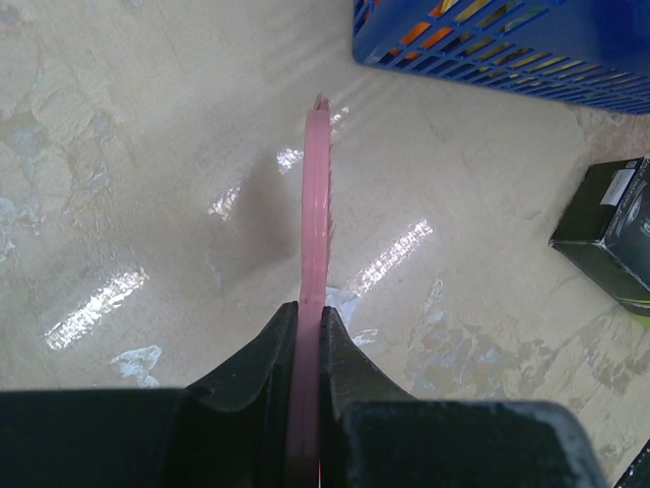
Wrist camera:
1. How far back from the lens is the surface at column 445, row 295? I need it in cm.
approximately 36.0 cm
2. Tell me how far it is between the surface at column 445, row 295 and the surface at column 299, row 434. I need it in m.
approximately 0.282 m
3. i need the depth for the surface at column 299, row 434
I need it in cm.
approximately 10.1 cm
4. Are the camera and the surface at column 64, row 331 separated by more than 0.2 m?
yes
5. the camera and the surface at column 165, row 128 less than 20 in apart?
yes
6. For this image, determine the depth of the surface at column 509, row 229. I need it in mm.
approximately 378 mm
